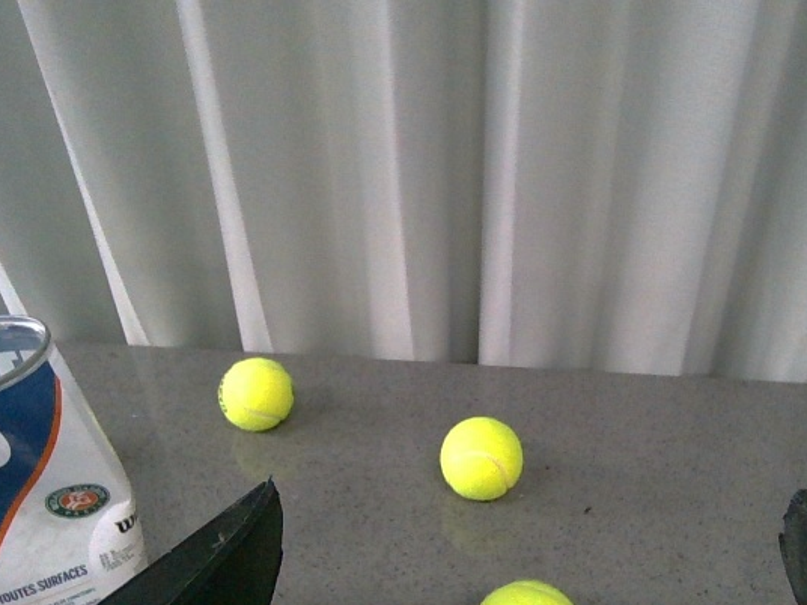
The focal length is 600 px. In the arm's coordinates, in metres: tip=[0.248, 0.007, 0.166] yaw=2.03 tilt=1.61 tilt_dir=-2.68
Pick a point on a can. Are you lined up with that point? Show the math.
Can: at (50, 465)
Spot straight below the gripper: below the picture
Offset right in the picture ≈ -0.200 m
Offset up in the picture ≈ 0.135 m
Picture right, in the arm's axes = (cos(yaw), sin(yaw)) = (cos(2.03), sin(2.03)) = (-0.443, 0.896)
Picture up, in the arm's axes = (-sin(yaw), cos(yaw)) = (-0.896, -0.443)
Move = offset right × picture right + offset up × picture up = -0.200 × (-0.443, 0.896) + 0.135 × (-0.896, -0.443) = (-0.032, -0.239) m
Target = tip + move = (0.248, 0.007) + (-0.032, -0.239) = (0.216, -0.232) m
Distance to move = √((-0.032)² + (-0.239)²) = 0.241 m
Lined up (within 0.02 m)? 0.241 ≥ 0.02, so no
